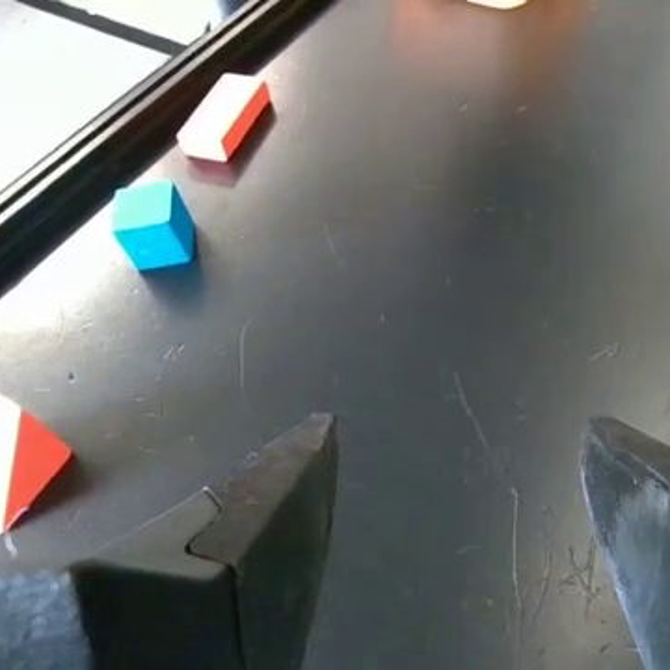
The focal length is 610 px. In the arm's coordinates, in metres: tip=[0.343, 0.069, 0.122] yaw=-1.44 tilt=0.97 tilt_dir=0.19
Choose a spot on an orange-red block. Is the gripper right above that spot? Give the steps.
Orange-red block: at (218, 123)
Where the gripper would land: (471, 603)
Error right in the image ≈ -0.131 m
Error up in the image ≈ 0.254 m
Image right, in the arm's axes = (cos(yaw), sin(yaw)) = (cos(-1.44), sin(-1.44)) = (0.130, -0.991)
Image up, in the arm's axes = (-sin(yaw), cos(yaw)) = (0.991, 0.130)
Move = error right × image right + error up × image up = -0.131 × (0.130, -0.991) + 0.254 × (0.991, 0.130) = (0.235, 0.163) m
Goal = tip + move = (0.343, 0.069) + (0.235, 0.163) = (0.578, 0.232) m
Length of the move = √(0.235² + 0.163²) = 0.286 m
Lined up (within 0.02 m)? 0.286 ≥ 0.02, so no
